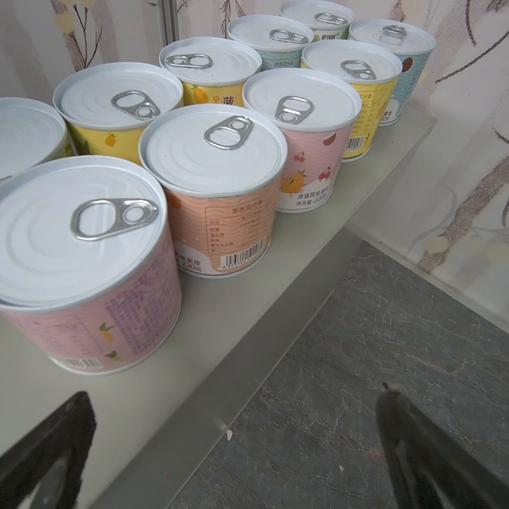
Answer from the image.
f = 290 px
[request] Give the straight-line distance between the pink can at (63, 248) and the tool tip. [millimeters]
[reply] Roughly 81 millimeters.
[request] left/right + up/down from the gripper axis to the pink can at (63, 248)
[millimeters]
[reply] 62 millimeters to the left, then 38 millimeters up.
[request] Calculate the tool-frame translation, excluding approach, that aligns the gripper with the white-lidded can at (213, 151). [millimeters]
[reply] 9 millimeters to the left, then 61 millimeters up.
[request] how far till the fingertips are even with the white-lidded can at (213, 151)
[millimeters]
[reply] Roughly 91 millimeters.
